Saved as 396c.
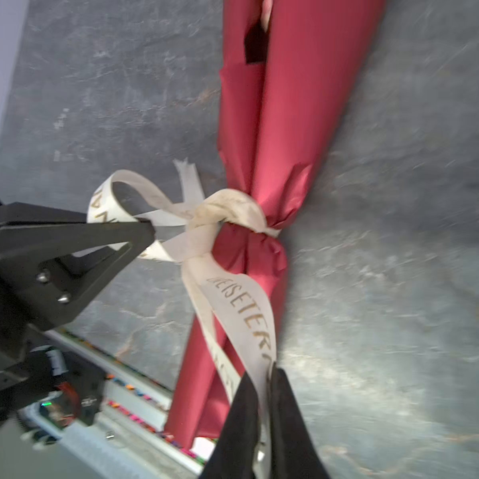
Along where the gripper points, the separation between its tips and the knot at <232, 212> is 7 in.
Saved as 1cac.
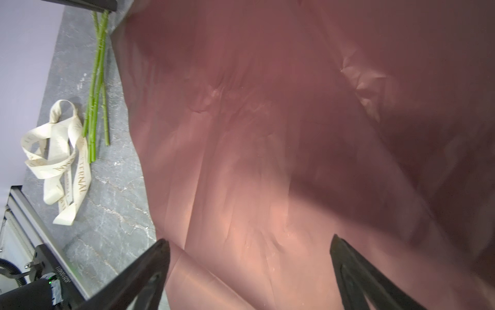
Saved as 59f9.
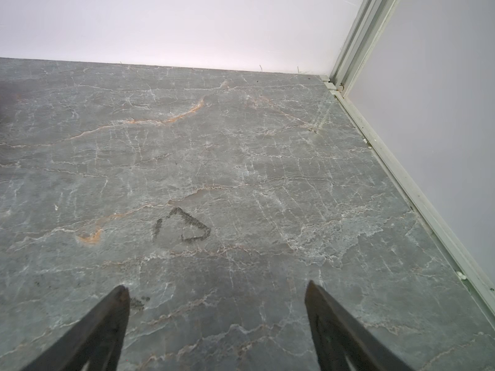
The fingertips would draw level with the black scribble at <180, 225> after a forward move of 3 in.
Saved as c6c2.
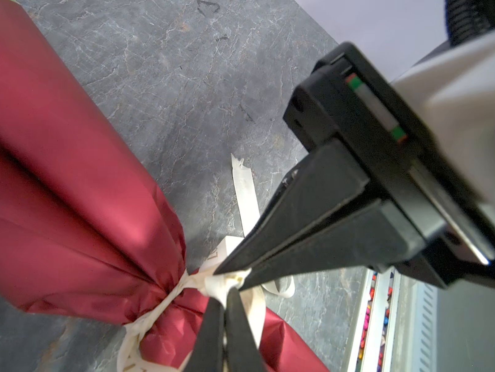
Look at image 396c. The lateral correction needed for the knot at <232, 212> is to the left.
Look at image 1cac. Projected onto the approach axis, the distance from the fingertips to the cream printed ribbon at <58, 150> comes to 9 in.
